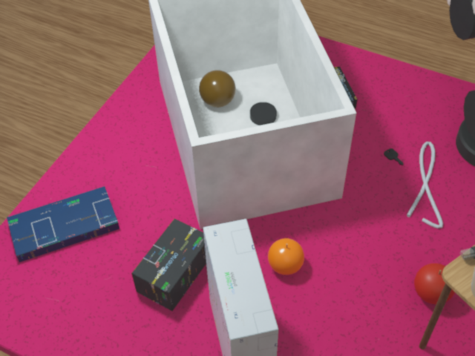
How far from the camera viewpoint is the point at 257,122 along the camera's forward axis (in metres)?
1.37

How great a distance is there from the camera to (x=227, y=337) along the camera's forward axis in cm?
91.2

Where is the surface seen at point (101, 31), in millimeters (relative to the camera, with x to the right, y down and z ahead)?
(-539, -580, 2802)

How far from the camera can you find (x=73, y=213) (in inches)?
48.41

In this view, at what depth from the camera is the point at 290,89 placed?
1416mm

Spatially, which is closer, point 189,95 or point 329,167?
point 329,167

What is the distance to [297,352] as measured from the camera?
1.09m

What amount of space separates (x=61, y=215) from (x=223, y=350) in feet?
1.28

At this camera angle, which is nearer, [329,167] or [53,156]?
[329,167]

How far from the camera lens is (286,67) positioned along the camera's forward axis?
4.620ft

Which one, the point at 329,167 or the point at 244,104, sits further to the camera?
the point at 244,104

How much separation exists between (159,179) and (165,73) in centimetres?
19.3

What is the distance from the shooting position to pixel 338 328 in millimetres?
1110

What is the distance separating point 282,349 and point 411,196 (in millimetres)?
379

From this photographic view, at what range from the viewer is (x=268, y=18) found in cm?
138.6

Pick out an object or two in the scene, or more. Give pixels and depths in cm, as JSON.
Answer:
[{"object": "ball", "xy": [217, 88], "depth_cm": 135.4}, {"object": "box", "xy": [61, 223], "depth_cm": 121.6}]

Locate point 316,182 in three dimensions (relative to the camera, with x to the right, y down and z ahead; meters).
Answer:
(0.135, 0.007, 1.210)

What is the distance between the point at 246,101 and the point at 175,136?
0.555 feet
